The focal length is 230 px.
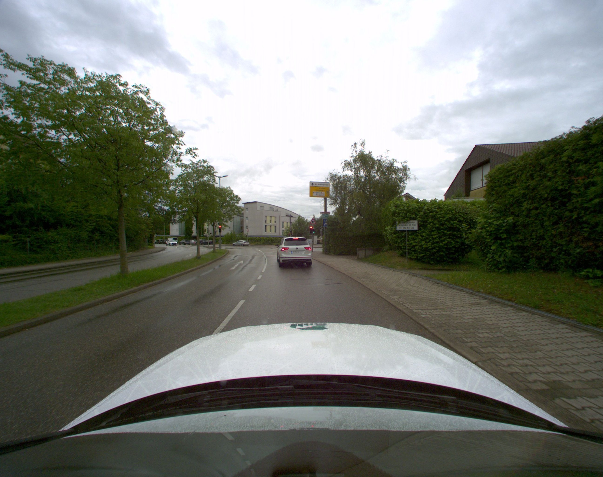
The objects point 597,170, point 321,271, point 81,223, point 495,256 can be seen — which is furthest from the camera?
point 81,223

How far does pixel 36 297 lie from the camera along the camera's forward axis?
557 centimetres

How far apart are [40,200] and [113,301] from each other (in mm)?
16477

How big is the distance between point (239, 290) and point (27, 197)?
19.0 meters

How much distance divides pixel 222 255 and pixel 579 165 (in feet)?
65.6

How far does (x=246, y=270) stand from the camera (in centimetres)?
1145

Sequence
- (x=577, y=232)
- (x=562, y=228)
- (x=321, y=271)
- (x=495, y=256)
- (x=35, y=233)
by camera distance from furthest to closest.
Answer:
1. (x=35, y=233)
2. (x=321, y=271)
3. (x=495, y=256)
4. (x=562, y=228)
5. (x=577, y=232)

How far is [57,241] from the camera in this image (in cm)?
1618

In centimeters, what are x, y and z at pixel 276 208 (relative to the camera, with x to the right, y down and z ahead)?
(-956, -935, 7441)

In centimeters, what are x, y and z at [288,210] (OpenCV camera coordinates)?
(-601, -927, 7901)

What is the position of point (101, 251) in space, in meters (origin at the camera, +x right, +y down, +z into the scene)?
(-19.85, 1.36, 21.96)

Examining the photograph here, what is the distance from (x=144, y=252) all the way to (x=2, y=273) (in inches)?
760

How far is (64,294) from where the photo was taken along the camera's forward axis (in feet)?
19.6

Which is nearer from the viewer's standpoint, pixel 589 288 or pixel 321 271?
pixel 589 288

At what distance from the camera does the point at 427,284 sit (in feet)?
22.1

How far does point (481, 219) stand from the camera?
6.61m

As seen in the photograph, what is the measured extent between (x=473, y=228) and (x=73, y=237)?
84.6 ft

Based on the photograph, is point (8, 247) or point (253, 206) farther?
point (253, 206)

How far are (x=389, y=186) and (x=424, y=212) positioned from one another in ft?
27.2

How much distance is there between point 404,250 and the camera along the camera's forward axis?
10976 millimetres

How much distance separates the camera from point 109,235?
22.4m

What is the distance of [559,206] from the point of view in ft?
16.2

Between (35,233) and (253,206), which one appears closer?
(35,233)
